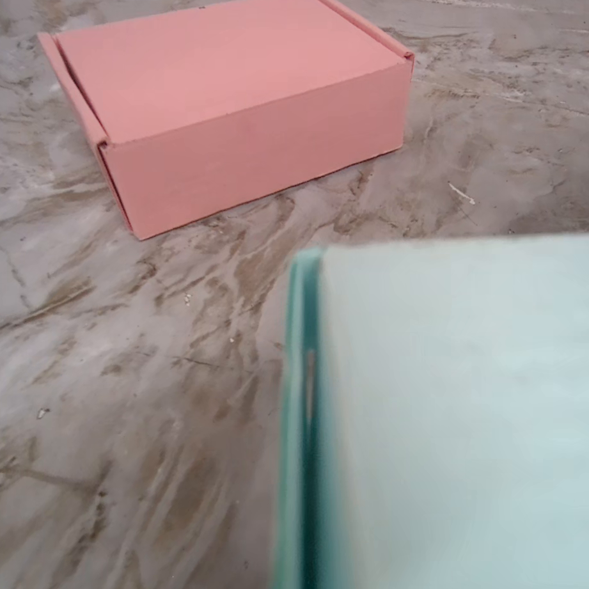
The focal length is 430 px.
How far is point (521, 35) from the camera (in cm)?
32.5
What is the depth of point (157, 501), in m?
0.13
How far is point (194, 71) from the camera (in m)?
0.20
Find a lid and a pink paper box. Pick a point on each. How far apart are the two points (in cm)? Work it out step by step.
Lid: at (168, 70), depth ~ 19.6 cm
Pink paper box: at (227, 100), depth ~ 18.4 cm
Offset across the image ~ 3.5 cm
Depth offset = 19.6 - 18.4 = 1.2 cm
Total distance = sqrt(offset across the image**2 + depth offset**2) = sqrt(3.5**2 + 1.2**2) = 3.7 cm
